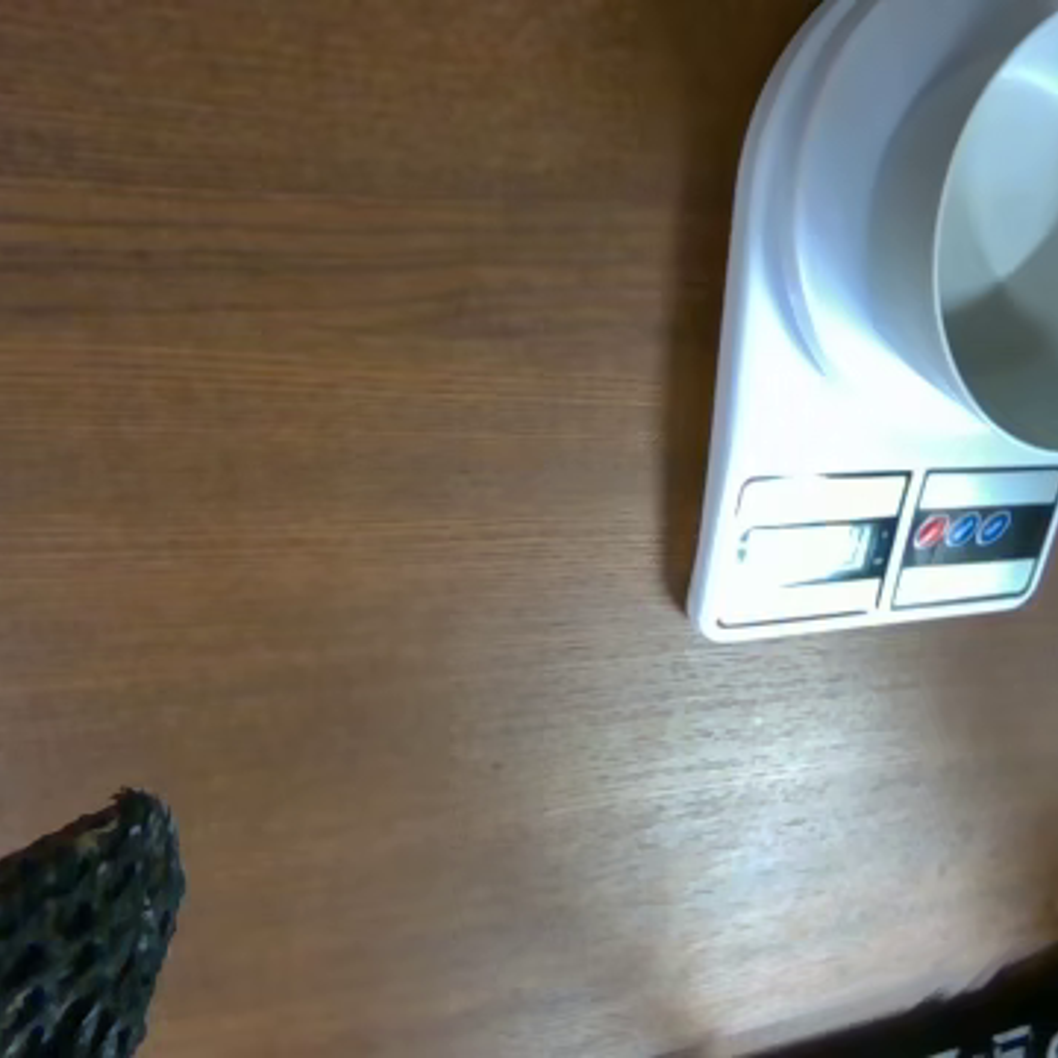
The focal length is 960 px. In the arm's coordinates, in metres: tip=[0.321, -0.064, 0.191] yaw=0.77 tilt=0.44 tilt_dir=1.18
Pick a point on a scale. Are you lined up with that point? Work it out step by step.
Scale: at (883, 509)
Spot straight below the gripper: (359, 461)
Error right in the image ≈ 0.172 m
Error up in the image ≈ -0.027 m
Image right, in the arm's axes = (cos(yaw), sin(yaw)) = (cos(0.77), sin(0.77)) = (0.718, 0.696)
Image up, in the arm's axes = (-sin(yaw), cos(yaw)) = (-0.696, 0.718)
Move = error right × image right + error up × image up = 0.172 × (0.718, 0.696) + (-0.027) × (-0.696, 0.718) = (0.142, 0.100) m
New position = tip + move = (0.321, -0.064) + (0.142, 0.100) = (0.463, 0.036) m
Distance to move = √(0.142² + 0.100²) = 0.174 m
Lined up (within 0.02 m)? 0.174 ≥ 0.02, so no
